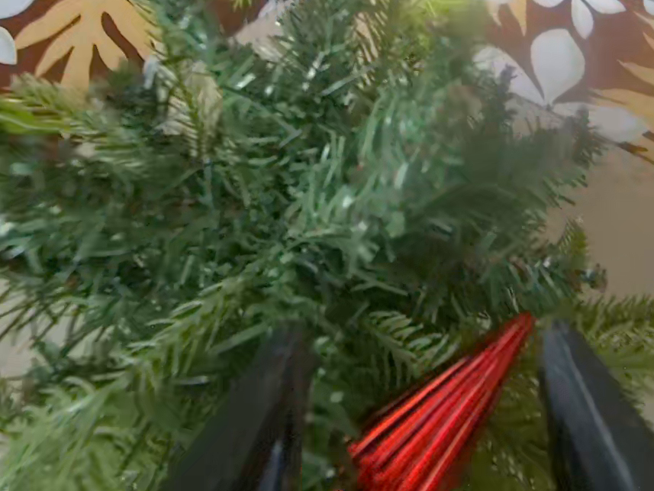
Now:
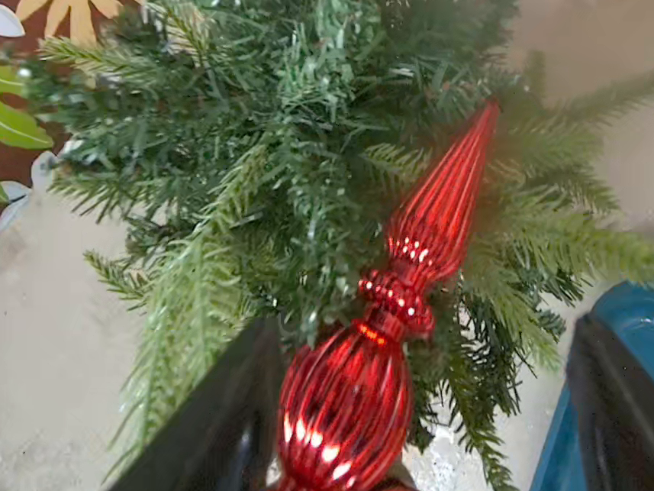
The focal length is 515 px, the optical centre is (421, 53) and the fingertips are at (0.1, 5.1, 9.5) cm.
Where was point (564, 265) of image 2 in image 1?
out of view
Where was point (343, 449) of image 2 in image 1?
out of view
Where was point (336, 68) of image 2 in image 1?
[382, 213]
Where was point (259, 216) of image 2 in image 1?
[208, 379]
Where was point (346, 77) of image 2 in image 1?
[392, 229]
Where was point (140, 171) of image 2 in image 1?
[75, 281]
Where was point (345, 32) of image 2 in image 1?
[409, 168]
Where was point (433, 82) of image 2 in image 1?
[476, 247]
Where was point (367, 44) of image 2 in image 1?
[432, 191]
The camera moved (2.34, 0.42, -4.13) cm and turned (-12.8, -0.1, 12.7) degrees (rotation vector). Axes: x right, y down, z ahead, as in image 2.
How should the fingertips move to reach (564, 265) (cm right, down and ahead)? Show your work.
In image 1: out of view, so can't triangulate
Estimated depth ≈ 16.0 cm
Right of the camera ≈ 4.4 cm
Down from the camera ≈ 6.1 cm
Offset = (right, down, depth) − fingertips = (4.4, 6.1, 16.0) − (0.1, 5.1, 9.5) = (4.3, 1.0, 6.5) cm
Between the fingers? no
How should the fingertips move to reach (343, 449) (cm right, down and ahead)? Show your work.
In image 1: out of view, so can't triangulate
Estimated depth ≈ 13.0 cm
Right of the camera ≈ -2.0 cm
Down from the camera ≈ 9.3 cm
Offset = (right, down, depth) − fingertips = (-2.0, 9.3, 13.0) − (0.1, 5.1, 9.5) = (-2.1, 4.2, 3.5) cm
Between the fingers? no
